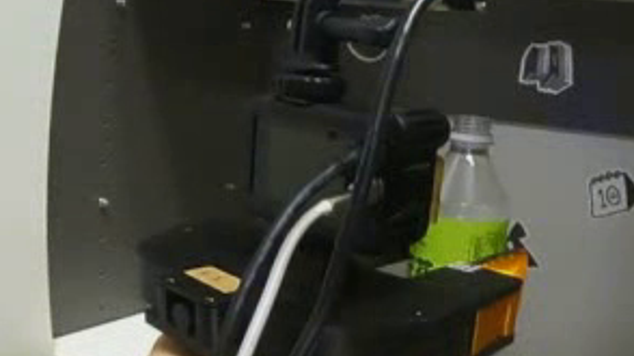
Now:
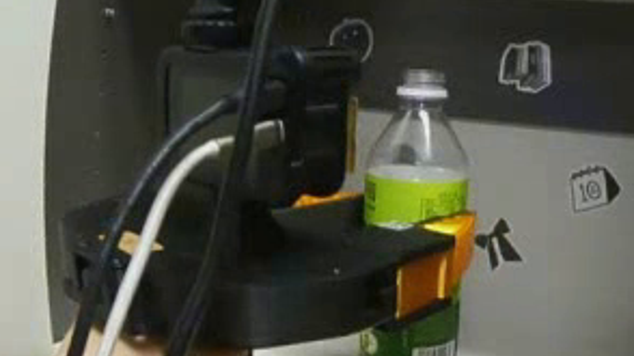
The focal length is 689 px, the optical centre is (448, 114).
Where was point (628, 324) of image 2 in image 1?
out of view
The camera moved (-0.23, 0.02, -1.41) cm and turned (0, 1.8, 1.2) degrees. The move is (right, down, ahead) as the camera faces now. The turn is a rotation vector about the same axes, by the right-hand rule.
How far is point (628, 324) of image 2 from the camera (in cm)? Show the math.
In image 1: out of view, so can't triangulate
Depth ≈ 51.8 cm
